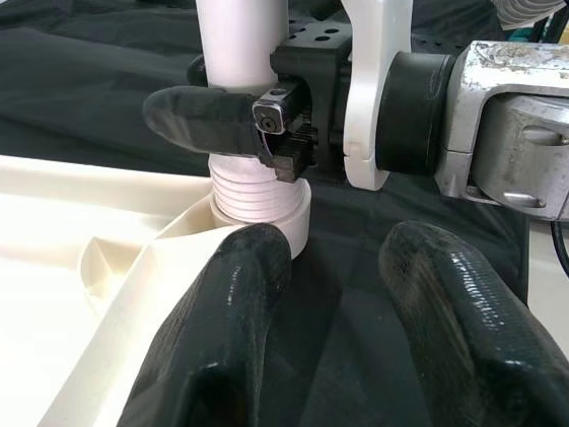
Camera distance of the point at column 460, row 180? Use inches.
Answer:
Roughly 5.6 in
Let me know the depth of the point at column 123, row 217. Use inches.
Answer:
Roughly 10.8 in
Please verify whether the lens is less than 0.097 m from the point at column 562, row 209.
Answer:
No
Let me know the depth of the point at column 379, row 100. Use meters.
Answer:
Roughly 0.142 m
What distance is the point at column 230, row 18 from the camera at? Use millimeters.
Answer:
Roughly 151 mm
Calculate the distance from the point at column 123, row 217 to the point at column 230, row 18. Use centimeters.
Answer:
Roughly 16.9 cm
